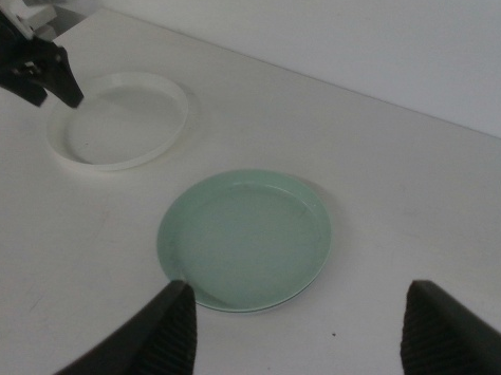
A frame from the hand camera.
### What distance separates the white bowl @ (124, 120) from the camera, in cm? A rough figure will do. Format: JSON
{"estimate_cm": 65}

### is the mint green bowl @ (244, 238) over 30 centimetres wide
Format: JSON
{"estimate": false}

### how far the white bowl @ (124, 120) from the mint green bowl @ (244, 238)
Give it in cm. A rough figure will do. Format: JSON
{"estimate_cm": 26}

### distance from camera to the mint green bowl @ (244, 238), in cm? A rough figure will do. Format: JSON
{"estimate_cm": 52}

